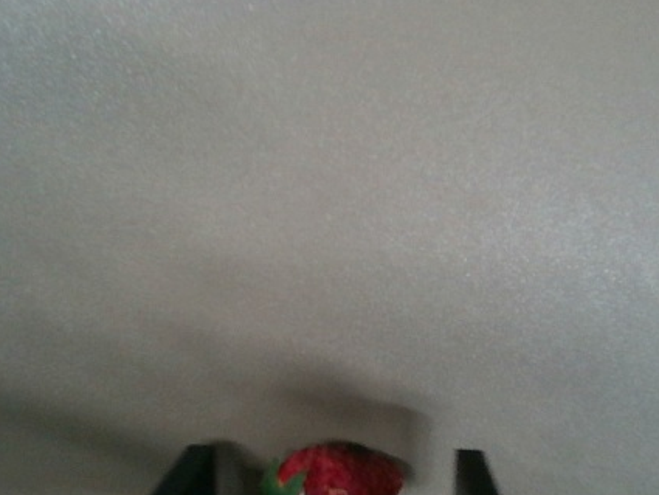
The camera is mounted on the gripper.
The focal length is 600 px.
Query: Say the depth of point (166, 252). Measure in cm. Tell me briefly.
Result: It's 14.7 centimeters away.
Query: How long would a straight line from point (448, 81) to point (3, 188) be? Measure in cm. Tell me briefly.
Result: Straight line: 10.8 centimeters.
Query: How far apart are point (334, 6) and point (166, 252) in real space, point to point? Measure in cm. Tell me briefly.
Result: Around 7.1 centimeters, point to point.
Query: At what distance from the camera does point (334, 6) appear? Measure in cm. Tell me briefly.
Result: It's roughly 14.4 centimeters from the lens.
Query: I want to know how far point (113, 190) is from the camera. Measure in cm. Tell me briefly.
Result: Estimated at 14.5 centimeters.
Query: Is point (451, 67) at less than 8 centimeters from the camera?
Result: No.
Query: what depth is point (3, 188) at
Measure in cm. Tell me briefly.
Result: About 14.3 centimeters.
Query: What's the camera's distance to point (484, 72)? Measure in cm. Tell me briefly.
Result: Point (484, 72) sits about 14.8 centimeters away.
